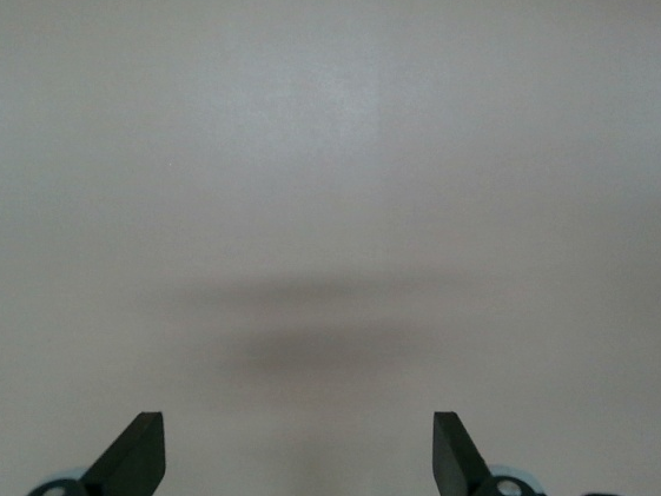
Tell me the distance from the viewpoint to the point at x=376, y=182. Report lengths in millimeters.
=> 592 millimeters, roughly.
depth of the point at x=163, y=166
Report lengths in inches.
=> It's roughly 23 inches from the lens.
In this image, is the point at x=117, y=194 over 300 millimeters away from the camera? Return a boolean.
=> true
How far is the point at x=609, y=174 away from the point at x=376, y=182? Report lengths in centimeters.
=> It's about 31 centimeters.
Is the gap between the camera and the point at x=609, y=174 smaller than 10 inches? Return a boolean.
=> false
